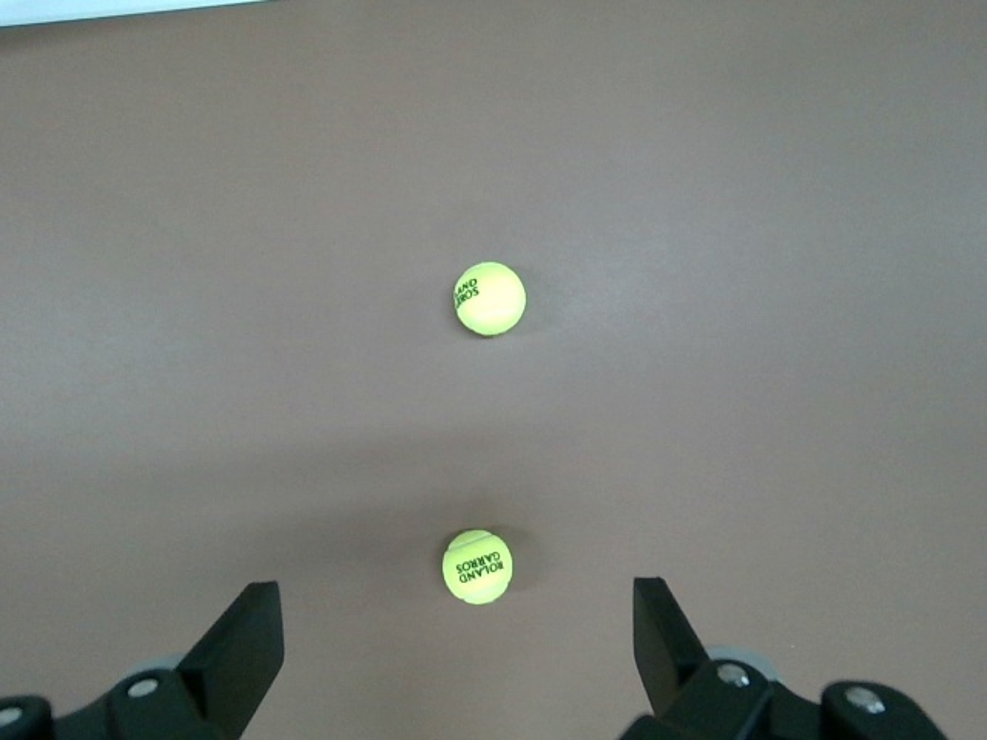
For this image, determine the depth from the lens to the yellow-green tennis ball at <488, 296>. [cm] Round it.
The camera is 54 cm from the yellow-green tennis ball at <488, 296>.
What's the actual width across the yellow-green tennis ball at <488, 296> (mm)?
I'd say 67 mm.
